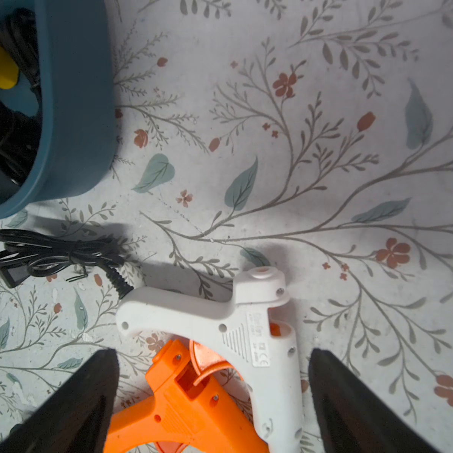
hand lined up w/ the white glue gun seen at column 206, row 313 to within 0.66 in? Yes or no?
no
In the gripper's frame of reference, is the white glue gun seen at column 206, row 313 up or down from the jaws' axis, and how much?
1.1 in down
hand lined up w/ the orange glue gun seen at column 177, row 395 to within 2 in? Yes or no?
no
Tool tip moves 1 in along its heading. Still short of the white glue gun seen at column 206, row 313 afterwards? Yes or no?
yes
